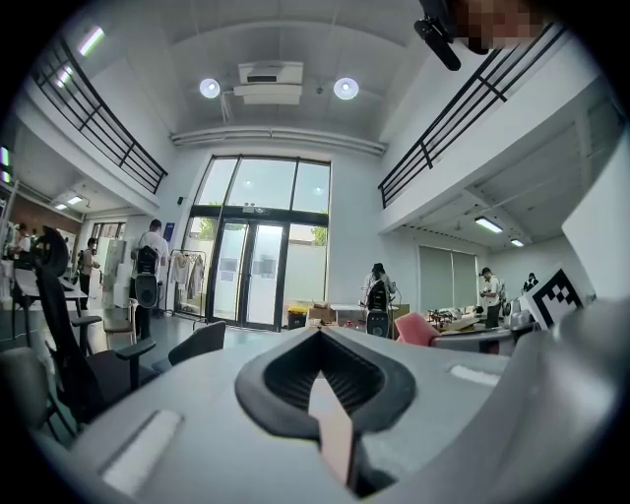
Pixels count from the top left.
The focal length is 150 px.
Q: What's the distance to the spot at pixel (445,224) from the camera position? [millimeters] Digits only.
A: 2847
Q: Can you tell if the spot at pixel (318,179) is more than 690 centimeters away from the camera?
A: no
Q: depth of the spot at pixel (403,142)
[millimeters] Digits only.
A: 2523
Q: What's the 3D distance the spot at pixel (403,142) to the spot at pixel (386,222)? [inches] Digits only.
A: 74.1
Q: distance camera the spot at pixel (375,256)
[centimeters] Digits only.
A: 309.9
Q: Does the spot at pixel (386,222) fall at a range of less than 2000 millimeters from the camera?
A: no
